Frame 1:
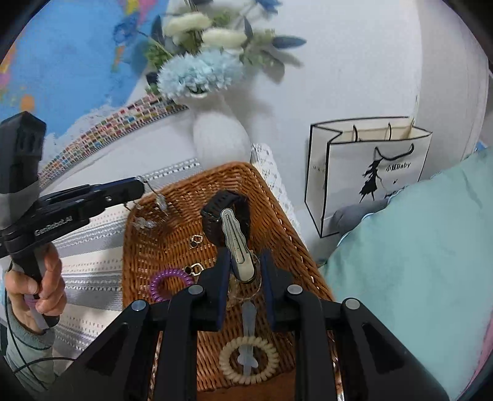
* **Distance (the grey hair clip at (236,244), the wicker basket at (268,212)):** 7.7 centimetres
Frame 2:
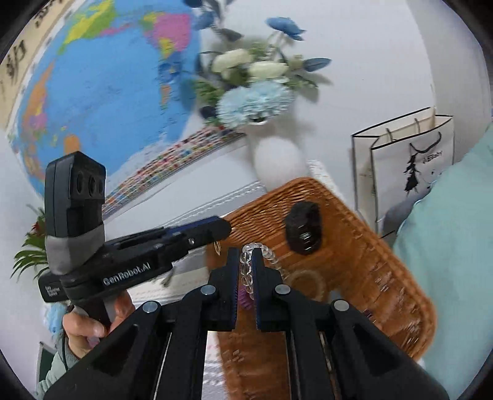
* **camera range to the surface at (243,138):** 39.1 centimetres
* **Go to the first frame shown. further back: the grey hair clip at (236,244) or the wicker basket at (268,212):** the wicker basket
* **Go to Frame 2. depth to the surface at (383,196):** 35.2 centimetres
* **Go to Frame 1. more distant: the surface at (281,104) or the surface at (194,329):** the surface at (281,104)
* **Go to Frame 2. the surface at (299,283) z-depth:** 20.8 centimetres
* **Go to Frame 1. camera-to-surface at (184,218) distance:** 27.7 centimetres
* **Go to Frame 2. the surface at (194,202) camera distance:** 48.2 centimetres
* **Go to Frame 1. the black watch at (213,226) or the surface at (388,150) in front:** the black watch at (213,226)
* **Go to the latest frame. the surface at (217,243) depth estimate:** 27.9 centimetres
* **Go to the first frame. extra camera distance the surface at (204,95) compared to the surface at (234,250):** 7.6 centimetres
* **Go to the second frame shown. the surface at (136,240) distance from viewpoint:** 16.0 centimetres
